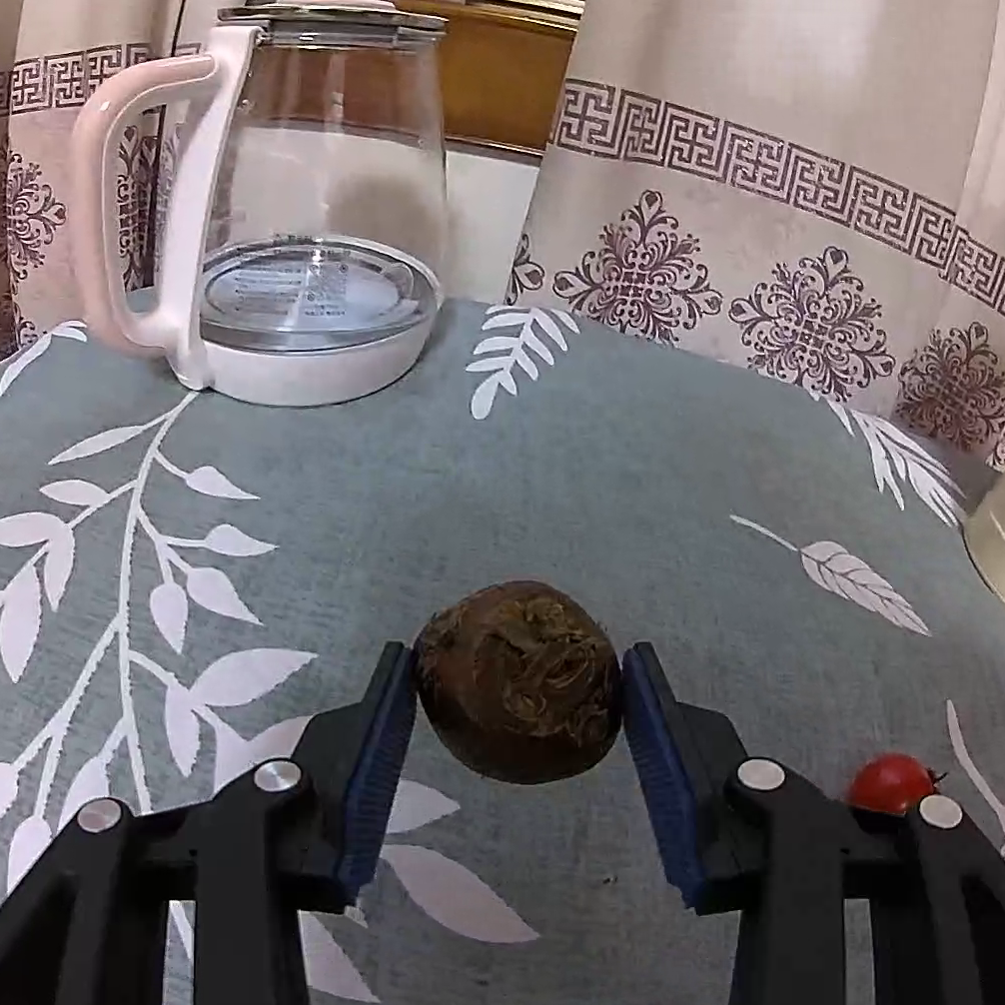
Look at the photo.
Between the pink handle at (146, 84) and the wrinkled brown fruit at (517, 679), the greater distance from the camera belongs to the pink handle.
